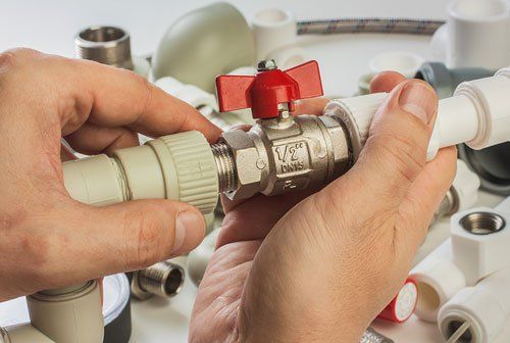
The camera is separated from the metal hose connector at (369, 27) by 102.6 cm.
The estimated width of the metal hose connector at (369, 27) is 1.1 cm.
